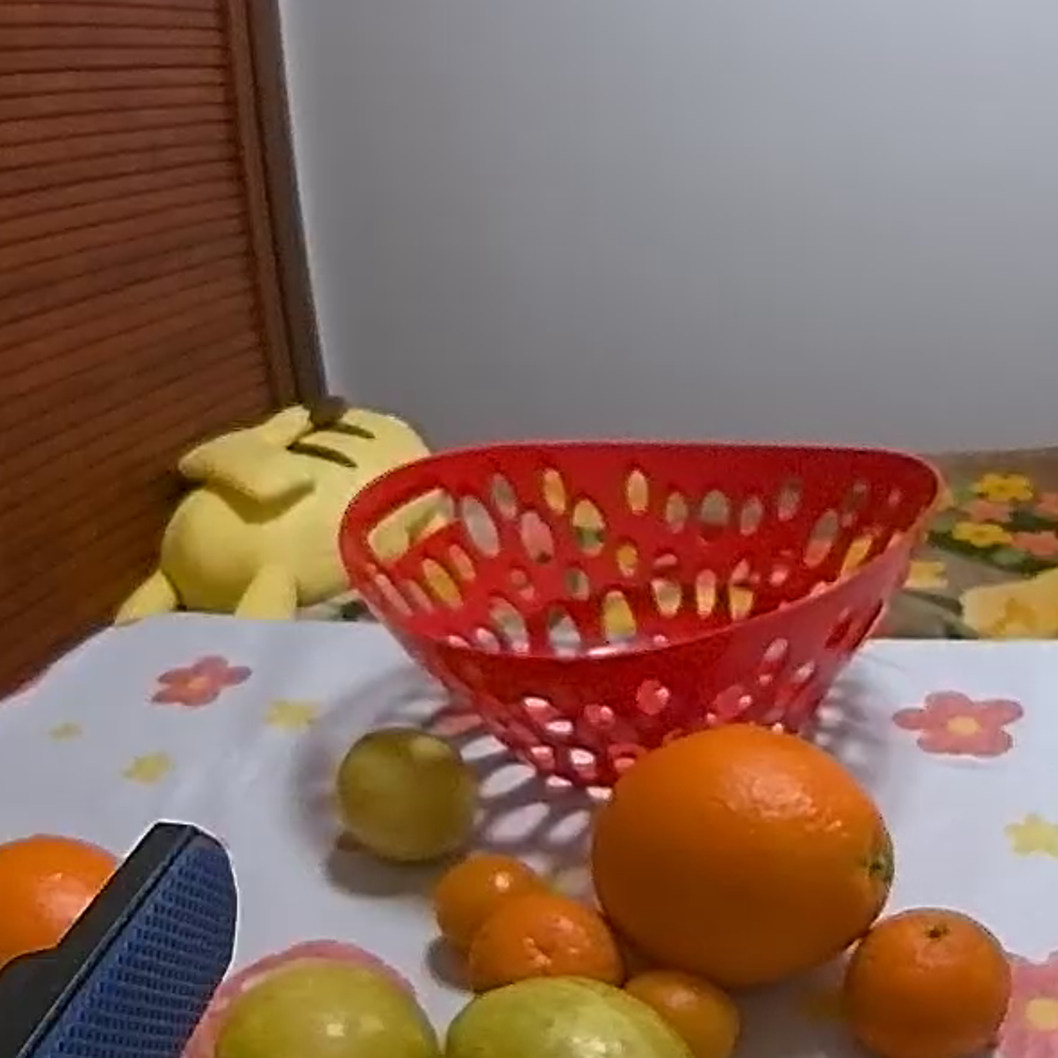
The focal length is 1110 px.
(1) If the arm reached for the image centre instead of the large orange seen at (733, 854), which way would it be off from the large orange seen at (733, 854), left or right?
A) left
B) right
Solution: A)
(2) Would pulling the large orange seen at (733, 854) to the left bring it closer to the centre of the photo?
A) yes
B) no
Solution: A)
